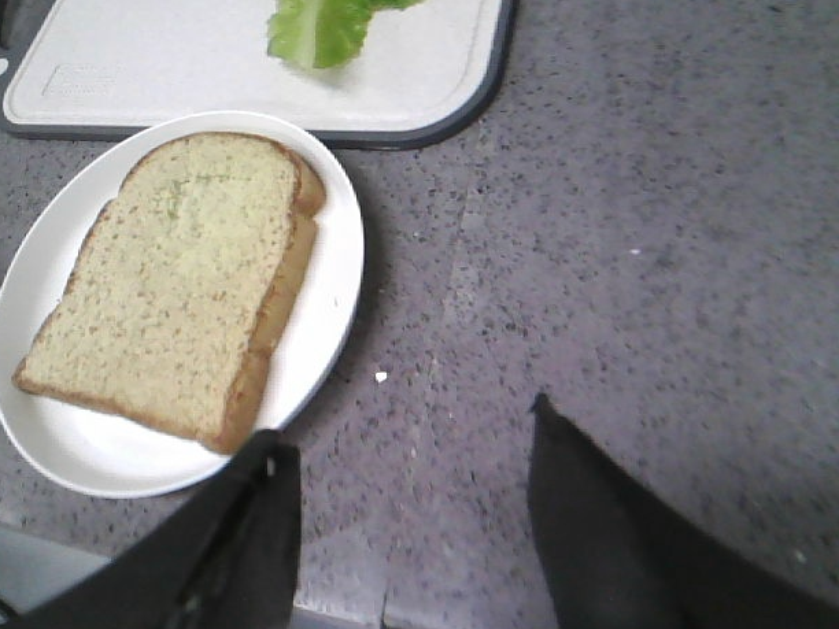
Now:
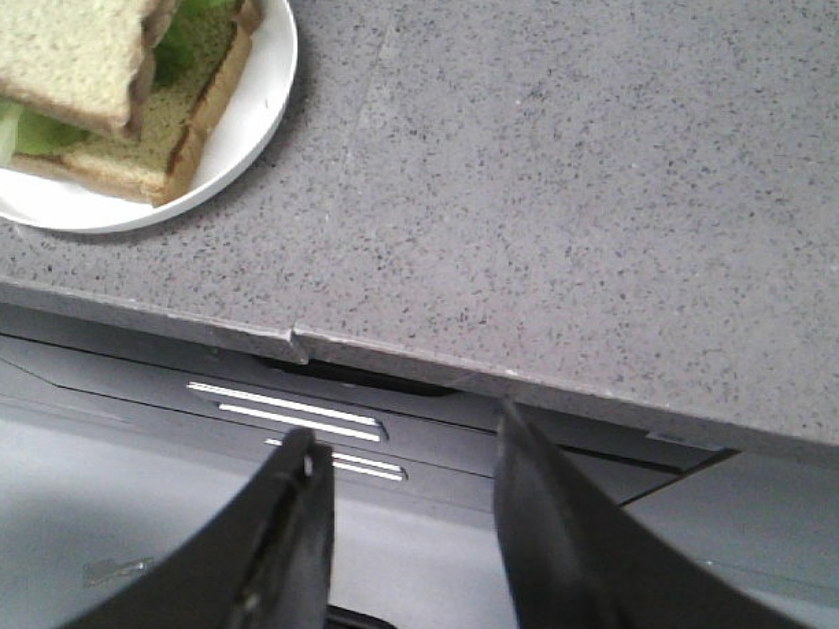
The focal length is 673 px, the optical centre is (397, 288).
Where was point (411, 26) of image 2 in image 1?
[497, 184]
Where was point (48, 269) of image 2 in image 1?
[109, 529]
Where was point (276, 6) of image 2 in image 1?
[338, 182]
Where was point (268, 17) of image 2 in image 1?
[331, 194]
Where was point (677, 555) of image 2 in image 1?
on the gripper
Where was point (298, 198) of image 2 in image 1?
[378, 424]
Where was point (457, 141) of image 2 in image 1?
[568, 336]
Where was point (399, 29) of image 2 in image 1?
[482, 189]
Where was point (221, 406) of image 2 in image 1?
hidden
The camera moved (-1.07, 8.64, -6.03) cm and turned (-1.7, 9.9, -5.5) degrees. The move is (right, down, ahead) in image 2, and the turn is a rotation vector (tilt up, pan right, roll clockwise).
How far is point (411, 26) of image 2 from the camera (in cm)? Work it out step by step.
Same point in image 1: (497, 184)
Lens distortion: small
With the camera's turn undone = (497, 184) rotated by (1.7, -9.9, 5.5) degrees = (391, 169)
Disparity in y = 169 − 26 = 143 px
Pixels from centre = 169 − 288 = -119 px
Depth = (focal length × move down − pixels from centre × move ahead) / disparity = (673 × 8.64 − (-119) × (-6.03)) / 143 = (5814.72 − 717.57) / 143 = 5097.15 / 143 = 35.6 cm
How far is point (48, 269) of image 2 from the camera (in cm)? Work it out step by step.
Same point in image 1: (109, 529)
Lens distortion: small
With the camera's turn undone = (109, 529) rotated by (1.7, -9.9, 5.5) degrees = (-61, 492)
Disparity in y = 492 − 269 = 223 px
Pixels from centre = 492 − 288 = 204 px
Depth = (focal length × move down − pixels from centre × move ahead) / disparity = (673 × 8.64 − 204 × (-6.03)) / 223 = (5814.72 − (-1230.12)) / 223 = 7044.84 / 223 = 31.6 cm
